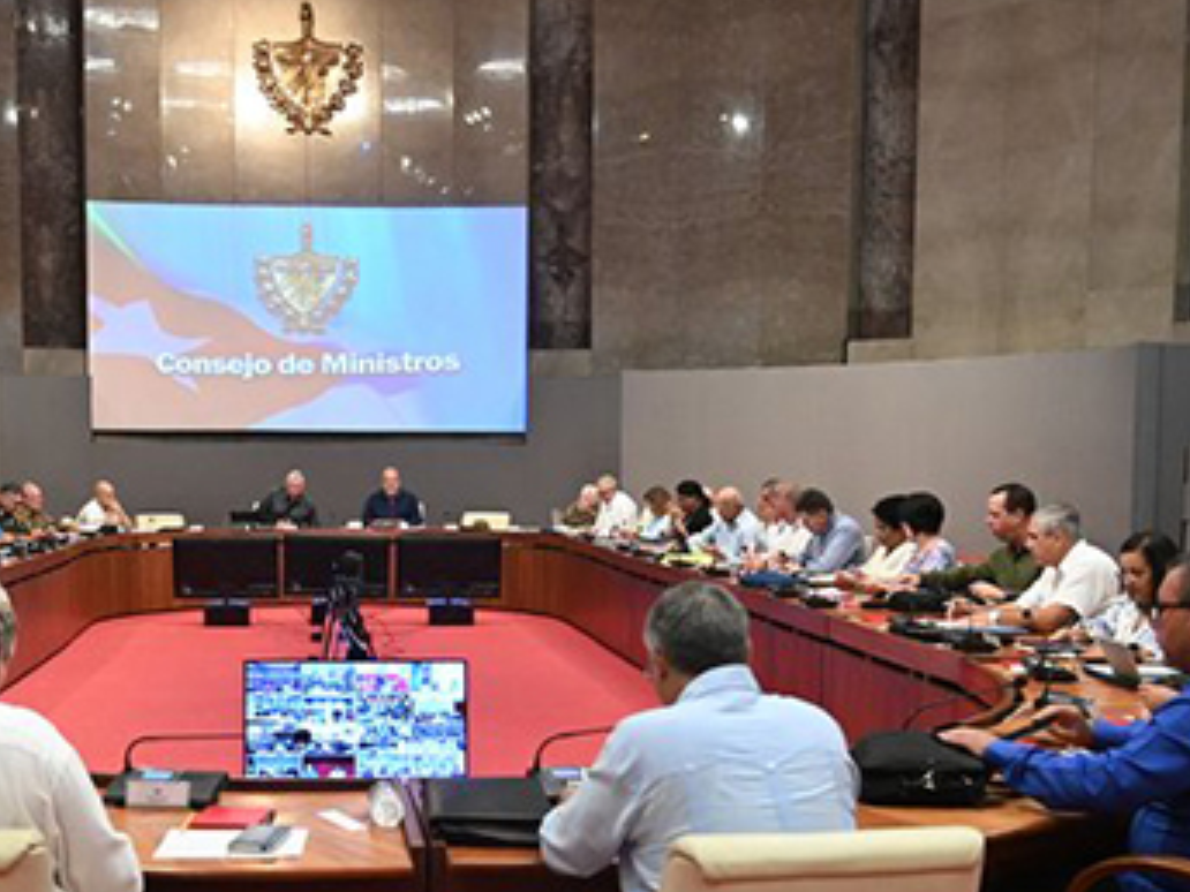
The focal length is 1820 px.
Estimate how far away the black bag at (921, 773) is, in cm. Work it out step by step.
Edge pixels: (857, 769), (990, 769)
True size ~ 24.7 cm
Apparent size = 990 - 857 = 133 px
Depth = focal length * true size / apparent size = 1820 * 24.7 / 133 = 338.0 cm
